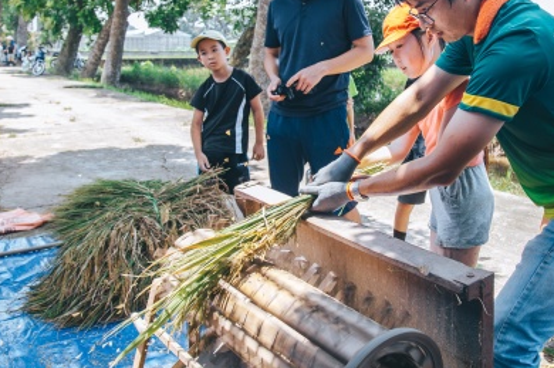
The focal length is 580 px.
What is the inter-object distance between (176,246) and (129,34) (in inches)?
2759

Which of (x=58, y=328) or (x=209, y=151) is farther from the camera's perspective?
(x=209, y=151)

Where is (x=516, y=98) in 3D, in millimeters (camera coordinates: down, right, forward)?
(-243, 682, 1615)

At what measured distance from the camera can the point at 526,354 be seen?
1.86 metres

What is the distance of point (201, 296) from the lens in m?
2.19

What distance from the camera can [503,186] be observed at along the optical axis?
7809 mm

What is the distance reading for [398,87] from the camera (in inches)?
776

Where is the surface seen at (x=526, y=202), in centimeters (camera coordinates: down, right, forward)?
(19, 259, 594)

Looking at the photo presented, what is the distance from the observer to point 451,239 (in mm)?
2771

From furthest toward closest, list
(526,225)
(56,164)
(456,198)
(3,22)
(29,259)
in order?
1. (3,22)
2. (56,164)
3. (526,225)
4. (29,259)
5. (456,198)

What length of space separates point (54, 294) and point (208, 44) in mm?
1985

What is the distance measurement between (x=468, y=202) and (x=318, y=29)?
142cm

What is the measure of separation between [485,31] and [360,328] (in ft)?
3.25

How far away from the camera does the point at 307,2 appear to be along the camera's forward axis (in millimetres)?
3490

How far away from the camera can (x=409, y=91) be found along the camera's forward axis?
7.57ft

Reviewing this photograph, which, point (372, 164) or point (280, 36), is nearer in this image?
point (372, 164)

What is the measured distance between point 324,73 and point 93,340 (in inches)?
79.6

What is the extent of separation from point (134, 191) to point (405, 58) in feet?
7.15

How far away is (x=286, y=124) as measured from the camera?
11.7 ft

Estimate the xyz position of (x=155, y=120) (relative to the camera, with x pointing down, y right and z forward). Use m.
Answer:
(-1.33, -2.50, 11.96)

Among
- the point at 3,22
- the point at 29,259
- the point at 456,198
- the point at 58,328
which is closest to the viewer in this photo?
the point at 456,198

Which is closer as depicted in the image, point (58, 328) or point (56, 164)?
point (58, 328)

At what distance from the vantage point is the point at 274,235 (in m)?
2.20
